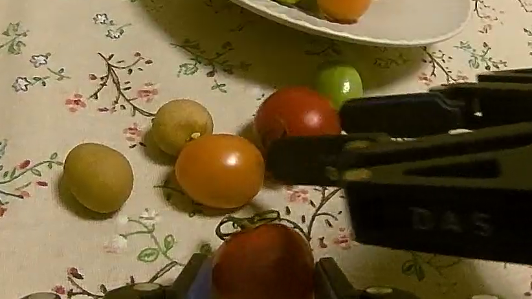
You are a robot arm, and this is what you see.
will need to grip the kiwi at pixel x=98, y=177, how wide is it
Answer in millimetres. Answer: 28 mm
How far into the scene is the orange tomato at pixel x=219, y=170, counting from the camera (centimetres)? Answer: 18.5 cm
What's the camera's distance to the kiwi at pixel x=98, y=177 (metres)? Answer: 0.173 m
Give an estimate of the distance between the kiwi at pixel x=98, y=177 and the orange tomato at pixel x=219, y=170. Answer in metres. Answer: 0.046 m
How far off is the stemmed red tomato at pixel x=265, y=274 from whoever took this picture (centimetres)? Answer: 14.4 cm
